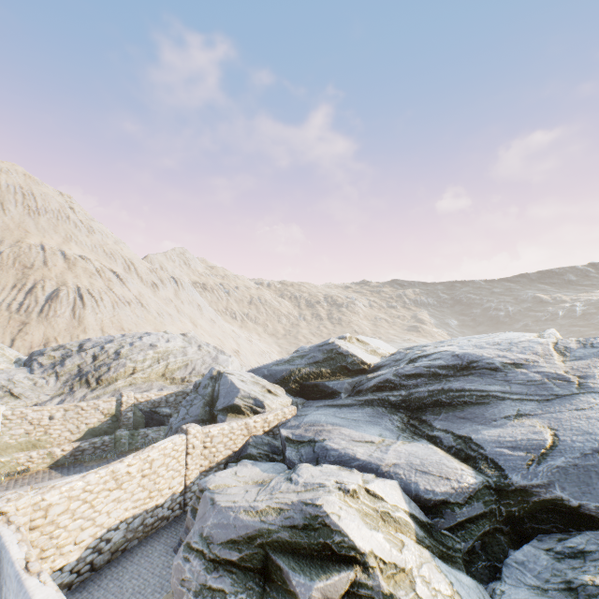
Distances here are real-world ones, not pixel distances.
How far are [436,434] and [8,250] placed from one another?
243 ft

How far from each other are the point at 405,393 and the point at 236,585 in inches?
415

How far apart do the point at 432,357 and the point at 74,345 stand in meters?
30.7

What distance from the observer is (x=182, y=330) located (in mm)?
65875

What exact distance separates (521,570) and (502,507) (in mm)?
1372

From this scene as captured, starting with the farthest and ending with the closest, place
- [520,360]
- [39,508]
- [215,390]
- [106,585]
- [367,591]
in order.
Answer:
[215,390] > [520,360] > [106,585] > [39,508] > [367,591]

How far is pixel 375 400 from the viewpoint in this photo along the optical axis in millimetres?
15422

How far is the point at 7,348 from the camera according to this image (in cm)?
2744

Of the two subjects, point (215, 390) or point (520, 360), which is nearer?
point (520, 360)

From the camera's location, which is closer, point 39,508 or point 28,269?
point 39,508

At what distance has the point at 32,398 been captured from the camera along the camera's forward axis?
2020 cm

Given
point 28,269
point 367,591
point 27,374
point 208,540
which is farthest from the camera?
point 28,269

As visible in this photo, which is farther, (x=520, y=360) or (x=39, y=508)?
(x=520, y=360)

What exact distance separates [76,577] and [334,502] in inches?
321

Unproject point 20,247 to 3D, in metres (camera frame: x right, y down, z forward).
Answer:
(-52.65, -9.79, 56.44)

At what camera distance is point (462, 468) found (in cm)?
895

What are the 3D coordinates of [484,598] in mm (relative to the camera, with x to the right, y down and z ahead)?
(4234, 6849, 6859)

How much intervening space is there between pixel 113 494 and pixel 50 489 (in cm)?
200

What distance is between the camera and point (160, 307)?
69.6m

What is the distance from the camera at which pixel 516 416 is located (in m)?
10.7

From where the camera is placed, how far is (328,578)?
19.6 feet

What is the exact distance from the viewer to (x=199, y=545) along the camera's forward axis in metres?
6.96

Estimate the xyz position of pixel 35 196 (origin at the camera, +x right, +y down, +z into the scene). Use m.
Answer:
(-65.49, -25.62, 74.19)
